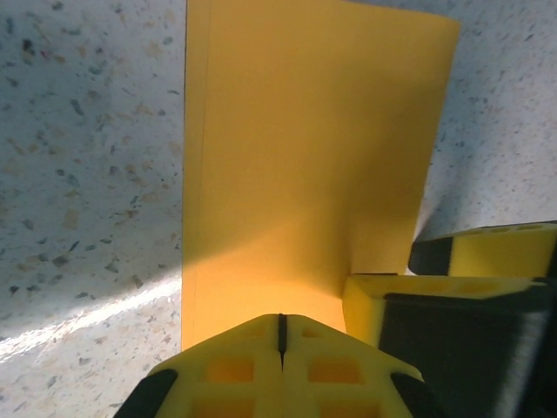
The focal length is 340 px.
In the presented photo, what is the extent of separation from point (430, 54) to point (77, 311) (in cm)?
15.4

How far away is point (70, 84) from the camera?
0.077 m

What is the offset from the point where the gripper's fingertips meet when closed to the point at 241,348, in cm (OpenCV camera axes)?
(-0.9, -0.5, -2.2)

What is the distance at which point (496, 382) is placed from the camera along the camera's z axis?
7.8 cm

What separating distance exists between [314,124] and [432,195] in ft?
0.284

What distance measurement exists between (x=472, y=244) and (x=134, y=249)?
5.75 inches

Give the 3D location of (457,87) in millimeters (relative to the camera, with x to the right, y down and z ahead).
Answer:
(82, -56, 154)

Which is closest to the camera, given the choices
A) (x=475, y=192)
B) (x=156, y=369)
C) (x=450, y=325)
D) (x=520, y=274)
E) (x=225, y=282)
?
(x=156, y=369)

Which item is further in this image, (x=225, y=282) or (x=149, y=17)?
(x=225, y=282)

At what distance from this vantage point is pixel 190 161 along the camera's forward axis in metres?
0.098

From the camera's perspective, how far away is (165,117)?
0.090 m

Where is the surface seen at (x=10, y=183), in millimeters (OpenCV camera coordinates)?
(-61, -6, 76)

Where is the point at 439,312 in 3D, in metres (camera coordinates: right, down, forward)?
(0.041, 0.027, 0.086)

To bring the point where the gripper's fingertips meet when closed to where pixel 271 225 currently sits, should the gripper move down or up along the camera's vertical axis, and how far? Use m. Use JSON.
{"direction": "up", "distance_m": 0.028}

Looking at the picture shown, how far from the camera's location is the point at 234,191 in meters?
0.108

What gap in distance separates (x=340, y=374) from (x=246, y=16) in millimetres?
94

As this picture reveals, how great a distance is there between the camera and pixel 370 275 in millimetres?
132

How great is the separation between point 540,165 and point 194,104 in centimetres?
24.5

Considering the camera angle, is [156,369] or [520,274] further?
[520,274]

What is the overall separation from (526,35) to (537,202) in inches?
5.11

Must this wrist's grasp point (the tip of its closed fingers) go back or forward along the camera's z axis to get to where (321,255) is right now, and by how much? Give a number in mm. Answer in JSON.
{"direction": "forward", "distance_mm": 41}

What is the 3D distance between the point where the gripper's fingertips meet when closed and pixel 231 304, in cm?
3.3

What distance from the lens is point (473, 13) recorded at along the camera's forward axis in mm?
145

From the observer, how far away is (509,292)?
84mm

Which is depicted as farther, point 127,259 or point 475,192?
point 475,192

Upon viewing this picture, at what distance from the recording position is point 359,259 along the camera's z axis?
147 millimetres

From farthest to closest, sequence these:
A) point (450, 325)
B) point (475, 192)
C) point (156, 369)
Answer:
1. point (475, 192)
2. point (450, 325)
3. point (156, 369)
